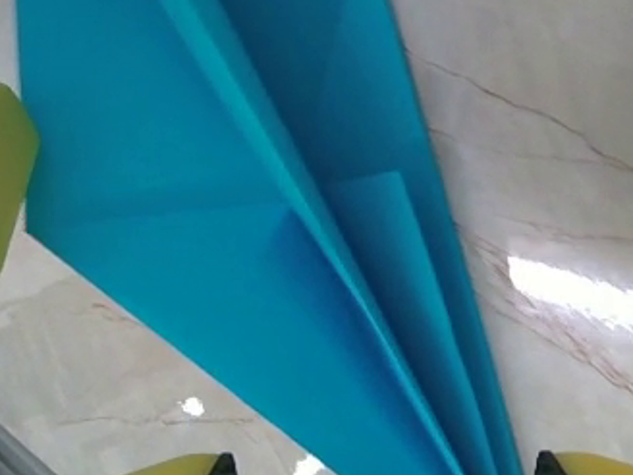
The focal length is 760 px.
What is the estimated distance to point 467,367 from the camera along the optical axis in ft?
0.46

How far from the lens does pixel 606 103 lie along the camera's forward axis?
109mm

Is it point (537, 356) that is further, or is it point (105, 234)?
point (105, 234)

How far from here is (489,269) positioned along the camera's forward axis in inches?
5.25

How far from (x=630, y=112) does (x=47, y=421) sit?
27.9 centimetres

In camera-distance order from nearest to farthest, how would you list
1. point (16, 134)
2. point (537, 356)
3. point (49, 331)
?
1. point (537, 356)
2. point (16, 134)
3. point (49, 331)

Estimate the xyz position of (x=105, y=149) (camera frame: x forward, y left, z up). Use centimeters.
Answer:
(16.0, 4.3, 1.8)

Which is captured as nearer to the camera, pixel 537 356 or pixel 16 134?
pixel 537 356

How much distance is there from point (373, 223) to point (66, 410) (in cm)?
20.1

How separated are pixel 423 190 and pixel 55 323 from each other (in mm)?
192

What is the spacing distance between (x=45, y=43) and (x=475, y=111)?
0.302ft

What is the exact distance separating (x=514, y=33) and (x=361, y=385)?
7.6 centimetres

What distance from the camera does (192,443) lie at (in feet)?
0.76

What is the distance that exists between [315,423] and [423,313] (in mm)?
38

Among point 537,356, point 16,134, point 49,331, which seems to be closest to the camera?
point 537,356

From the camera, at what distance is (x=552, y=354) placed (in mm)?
128

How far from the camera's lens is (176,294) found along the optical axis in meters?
0.16

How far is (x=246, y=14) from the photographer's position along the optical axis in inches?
6.05

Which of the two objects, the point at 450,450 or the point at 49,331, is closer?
the point at 450,450

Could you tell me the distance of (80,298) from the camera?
264mm

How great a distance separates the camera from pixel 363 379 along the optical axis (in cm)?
15.4

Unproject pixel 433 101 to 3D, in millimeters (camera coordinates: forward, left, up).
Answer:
(132, -21, 24)

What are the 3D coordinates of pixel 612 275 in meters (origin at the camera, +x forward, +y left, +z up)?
(0.116, -0.046, -0.006)
